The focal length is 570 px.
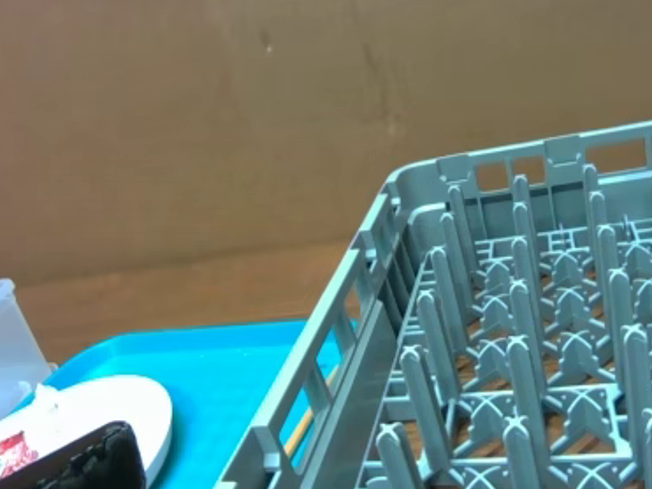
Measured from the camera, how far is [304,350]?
29.3 cm

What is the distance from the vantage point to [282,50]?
596 millimetres

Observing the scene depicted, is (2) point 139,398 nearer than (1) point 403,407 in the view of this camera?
No

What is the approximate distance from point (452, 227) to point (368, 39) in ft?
0.756

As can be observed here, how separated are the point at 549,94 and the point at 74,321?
0.577 meters

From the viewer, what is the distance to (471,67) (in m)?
0.543

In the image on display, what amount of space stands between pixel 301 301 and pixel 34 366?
0.792ft

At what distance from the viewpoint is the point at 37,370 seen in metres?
0.555

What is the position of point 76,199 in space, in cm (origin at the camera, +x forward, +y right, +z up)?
(77.7, -31.2, 5.7)

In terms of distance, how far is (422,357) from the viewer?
0.272 meters

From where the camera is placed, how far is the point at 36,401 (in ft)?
1.591

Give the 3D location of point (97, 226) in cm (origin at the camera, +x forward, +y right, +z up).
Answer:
(78.7, -29.0, 2.4)

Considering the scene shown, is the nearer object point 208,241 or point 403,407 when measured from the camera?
point 403,407

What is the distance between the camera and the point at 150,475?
1.240ft

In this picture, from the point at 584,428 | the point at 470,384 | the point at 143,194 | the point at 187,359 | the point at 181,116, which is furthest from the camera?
the point at 143,194

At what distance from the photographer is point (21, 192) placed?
80.1cm

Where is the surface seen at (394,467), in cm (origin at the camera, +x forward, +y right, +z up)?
(23.4, 2.9, -9.2)

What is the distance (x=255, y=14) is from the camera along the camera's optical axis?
0.587m

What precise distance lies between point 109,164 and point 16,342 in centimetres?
27.1

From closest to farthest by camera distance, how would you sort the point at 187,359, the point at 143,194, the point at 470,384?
the point at 470,384 < the point at 187,359 < the point at 143,194

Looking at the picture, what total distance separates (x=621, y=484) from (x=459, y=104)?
0.402 m

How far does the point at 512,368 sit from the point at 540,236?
0.256 meters

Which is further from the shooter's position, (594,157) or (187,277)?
(187,277)
